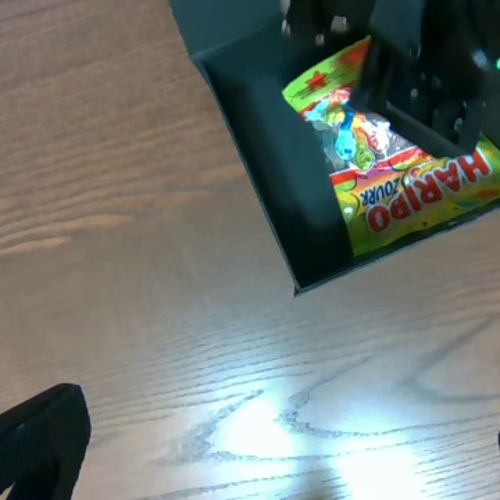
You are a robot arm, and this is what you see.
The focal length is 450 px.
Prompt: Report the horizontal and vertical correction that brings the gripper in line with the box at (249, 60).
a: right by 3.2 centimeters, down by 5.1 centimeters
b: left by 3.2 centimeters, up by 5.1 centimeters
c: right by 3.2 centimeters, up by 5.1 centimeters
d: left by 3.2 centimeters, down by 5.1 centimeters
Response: b

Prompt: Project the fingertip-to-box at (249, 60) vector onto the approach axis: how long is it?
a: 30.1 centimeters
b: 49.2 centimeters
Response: a

